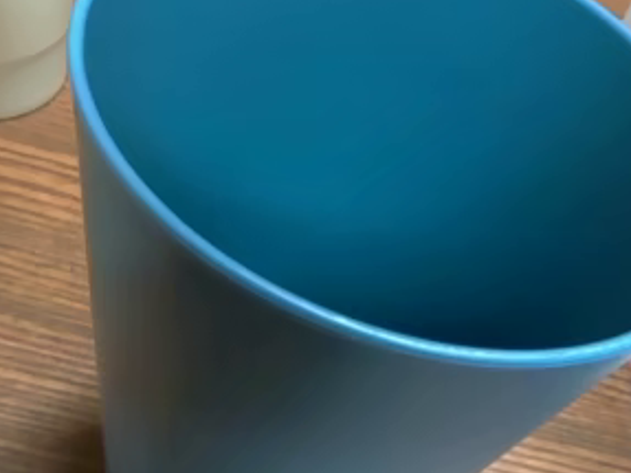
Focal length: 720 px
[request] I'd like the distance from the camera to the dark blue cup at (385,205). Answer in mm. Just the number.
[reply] 162
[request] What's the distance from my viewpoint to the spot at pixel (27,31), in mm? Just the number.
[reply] 266
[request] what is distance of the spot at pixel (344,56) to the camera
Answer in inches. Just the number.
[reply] 5.5
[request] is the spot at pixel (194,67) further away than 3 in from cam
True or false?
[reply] true
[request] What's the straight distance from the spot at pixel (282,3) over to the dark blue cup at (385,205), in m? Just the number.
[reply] 0.053
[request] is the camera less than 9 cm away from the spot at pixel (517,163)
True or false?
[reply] false
